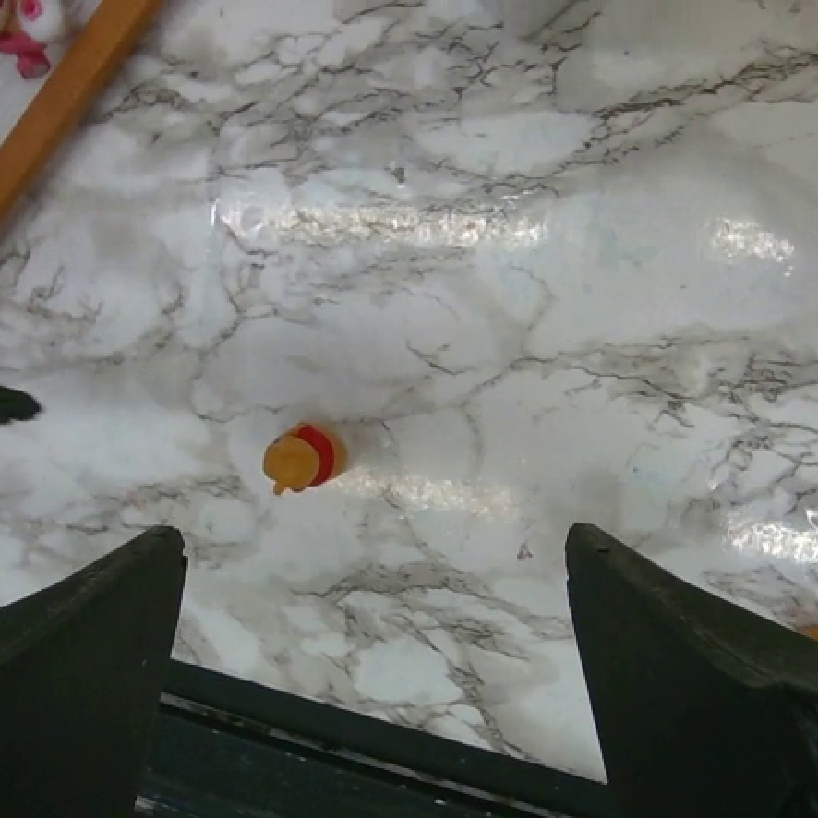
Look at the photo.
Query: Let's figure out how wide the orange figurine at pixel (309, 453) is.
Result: 2.8 centimeters
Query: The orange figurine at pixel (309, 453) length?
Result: 3.9 centimeters
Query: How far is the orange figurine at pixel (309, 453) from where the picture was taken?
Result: 32.9 centimeters
